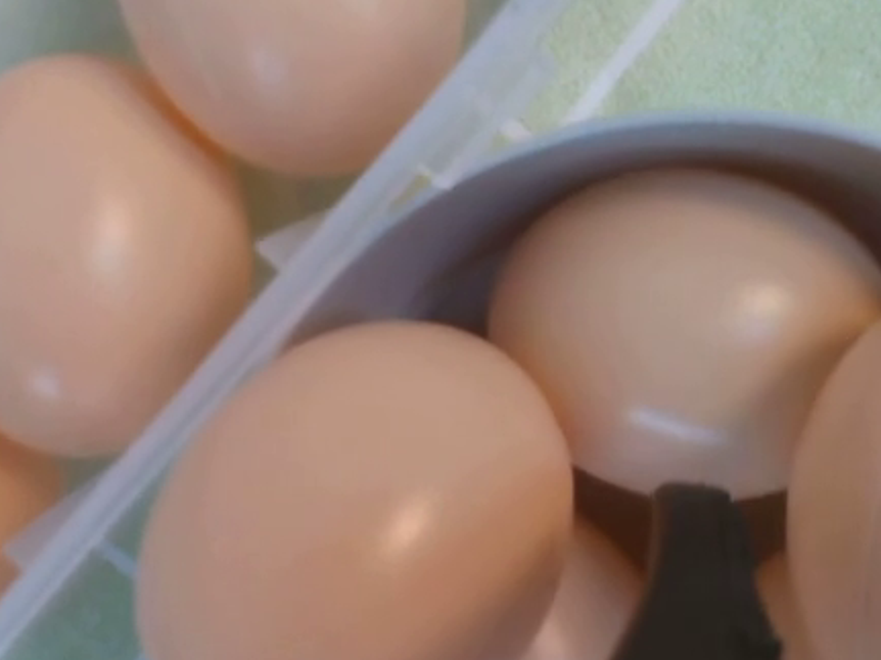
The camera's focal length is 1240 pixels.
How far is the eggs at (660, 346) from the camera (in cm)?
16.0
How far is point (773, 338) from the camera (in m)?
0.151
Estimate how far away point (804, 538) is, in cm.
13.8
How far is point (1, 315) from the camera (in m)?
0.158
